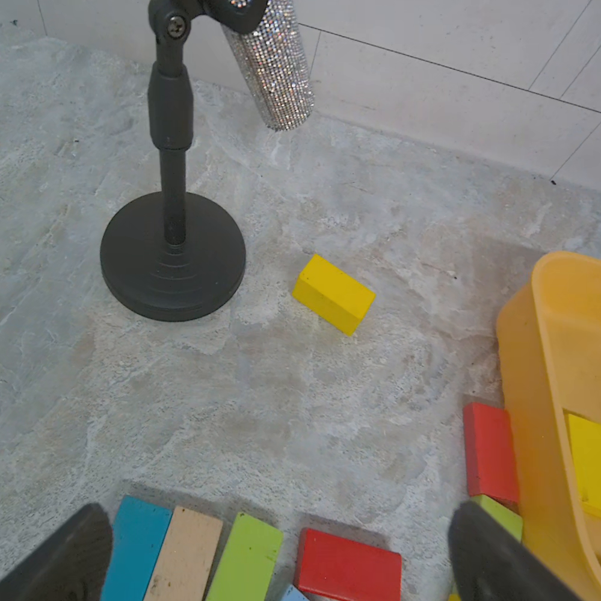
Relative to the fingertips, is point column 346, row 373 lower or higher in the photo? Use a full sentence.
In the photo, point column 346, row 373 appears higher than the fingertips.
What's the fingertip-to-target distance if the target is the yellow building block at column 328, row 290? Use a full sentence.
The yellow building block at column 328, row 290 is located 213 mm from the end effector's fingertips.
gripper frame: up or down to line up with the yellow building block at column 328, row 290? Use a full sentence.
In the tool frame, the vertical direction toward the yellow building block at column 328, row 290 is down.
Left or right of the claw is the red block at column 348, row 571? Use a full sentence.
To center on the red block at column 348, row 571, the arm must translate right.
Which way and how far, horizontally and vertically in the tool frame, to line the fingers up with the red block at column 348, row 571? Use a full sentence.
To center the red block at column 348, row 571 on the tool axis, the gripper moves 37 mm right and 147 mm down.
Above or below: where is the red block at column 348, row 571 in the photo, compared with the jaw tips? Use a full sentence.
In the photo, the red block at column 348, row 571 is below the jaw tips.
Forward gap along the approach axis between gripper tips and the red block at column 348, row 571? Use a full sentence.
Along the gripper's pointing direction, the red block at column 348, row 571 lies ahead of the fingertips by 71 mm.
